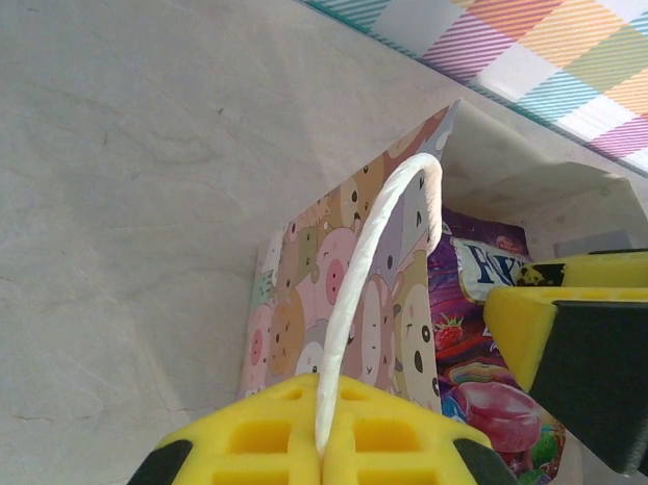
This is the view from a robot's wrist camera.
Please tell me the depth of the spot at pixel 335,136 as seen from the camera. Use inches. about 18.7 inches
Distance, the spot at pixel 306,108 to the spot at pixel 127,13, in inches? about 8.0 inches
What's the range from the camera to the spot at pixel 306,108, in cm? about 46.7 centimeters
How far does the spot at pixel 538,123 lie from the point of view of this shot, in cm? about 68.2 centimeters
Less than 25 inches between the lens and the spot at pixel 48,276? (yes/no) yes
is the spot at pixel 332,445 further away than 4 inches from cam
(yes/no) no
